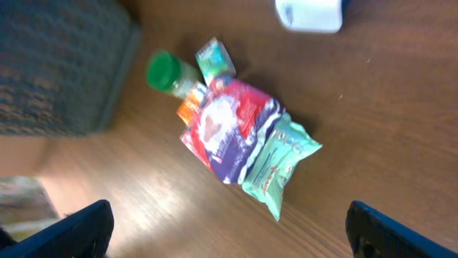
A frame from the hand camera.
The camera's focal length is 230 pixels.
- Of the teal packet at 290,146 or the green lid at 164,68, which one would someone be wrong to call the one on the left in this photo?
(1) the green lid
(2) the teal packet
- 2
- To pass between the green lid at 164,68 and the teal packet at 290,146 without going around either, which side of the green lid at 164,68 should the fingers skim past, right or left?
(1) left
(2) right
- 2
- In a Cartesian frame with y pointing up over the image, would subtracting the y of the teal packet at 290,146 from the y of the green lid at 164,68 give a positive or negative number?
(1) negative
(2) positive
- 2
